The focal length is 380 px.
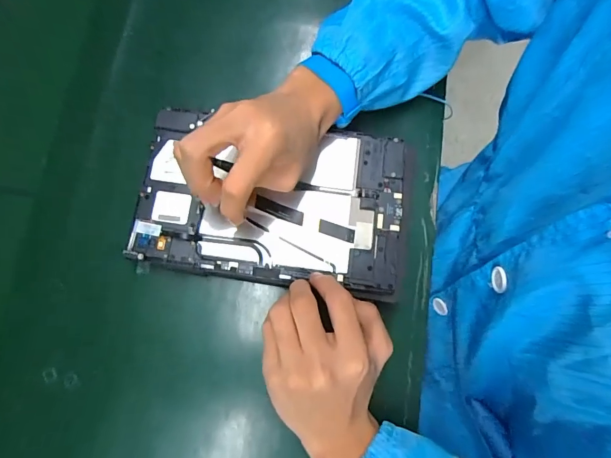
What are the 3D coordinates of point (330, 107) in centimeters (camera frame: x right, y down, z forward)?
(2.2, -10.8, 33.8)

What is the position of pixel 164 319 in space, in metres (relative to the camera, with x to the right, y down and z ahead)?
(-0.140, 0.090, 0.375)

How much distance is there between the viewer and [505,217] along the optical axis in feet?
0.960

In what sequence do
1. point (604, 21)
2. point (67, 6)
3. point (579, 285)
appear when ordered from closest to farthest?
point (579, 285) < point (604, 21) < point (67, 6)

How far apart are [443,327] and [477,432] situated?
135mm

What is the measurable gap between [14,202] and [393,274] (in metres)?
0.375

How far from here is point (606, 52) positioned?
0.233 meters

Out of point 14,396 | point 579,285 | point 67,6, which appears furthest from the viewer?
point 67,6

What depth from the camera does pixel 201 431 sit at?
0.343 metres

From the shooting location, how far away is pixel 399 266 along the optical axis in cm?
34.4

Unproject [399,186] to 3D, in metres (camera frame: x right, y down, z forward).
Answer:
(0.088, -0.041, 0.358)

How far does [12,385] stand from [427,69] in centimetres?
46.9

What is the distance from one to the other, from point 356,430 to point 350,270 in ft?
0.418

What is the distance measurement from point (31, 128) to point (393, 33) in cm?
94.5

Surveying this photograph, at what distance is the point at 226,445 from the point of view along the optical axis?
13.26 inches

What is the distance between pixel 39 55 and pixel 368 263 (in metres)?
0.985

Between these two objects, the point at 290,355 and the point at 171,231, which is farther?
the point at 171,231

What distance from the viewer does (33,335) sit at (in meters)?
0.339

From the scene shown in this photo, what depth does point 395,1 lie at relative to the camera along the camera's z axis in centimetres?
33.8

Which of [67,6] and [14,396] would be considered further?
[67,6]

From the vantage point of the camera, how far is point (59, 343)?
0.343 meters

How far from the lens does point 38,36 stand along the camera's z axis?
2.871ft

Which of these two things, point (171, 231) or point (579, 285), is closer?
point (579, 285)
